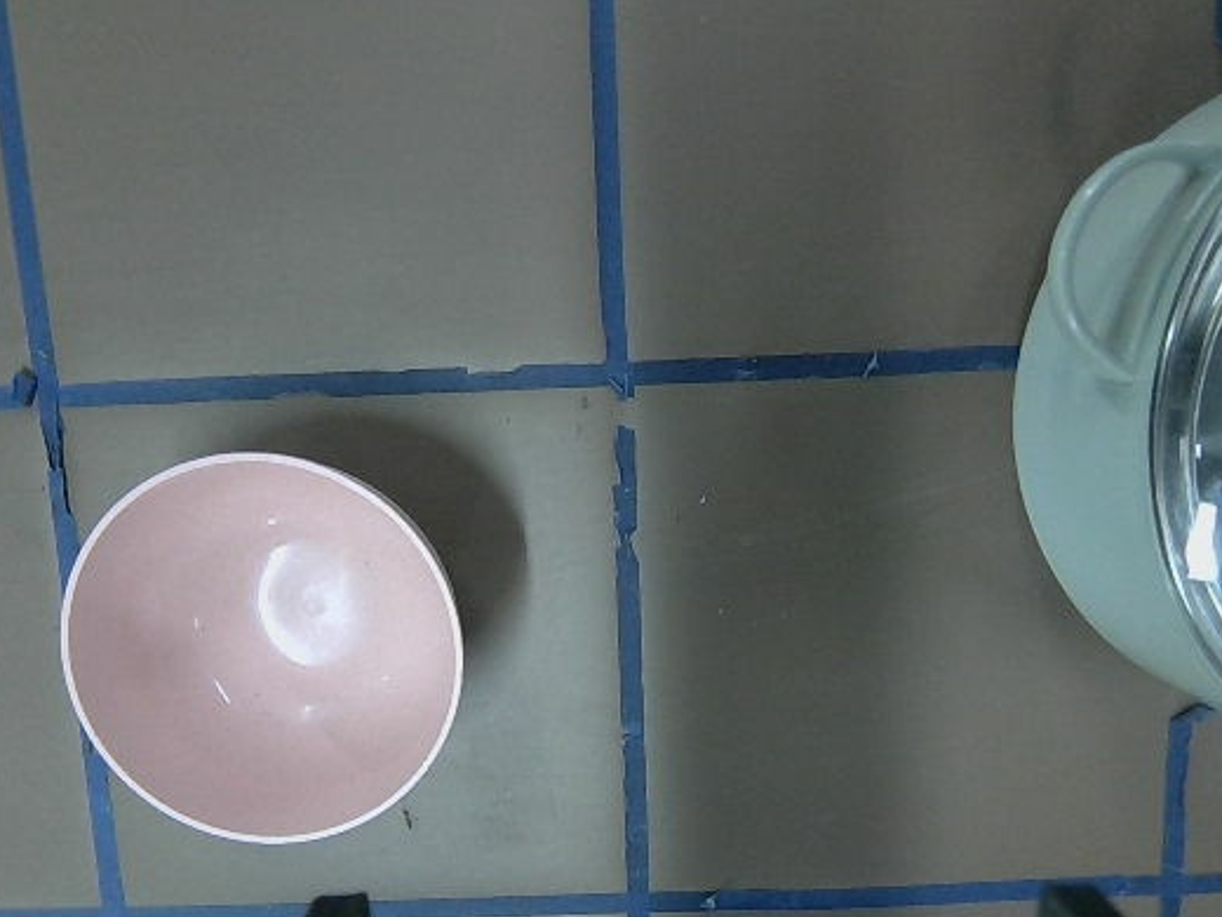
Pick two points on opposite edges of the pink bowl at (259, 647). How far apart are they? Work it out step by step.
Physical size: about 14.7 cm
Edge pixels: (62, 647), (461, 647)
Size in pixels = 461 - 62 = 399 px
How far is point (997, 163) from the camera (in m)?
0.43
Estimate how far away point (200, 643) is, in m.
0.46
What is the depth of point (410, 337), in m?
0.45
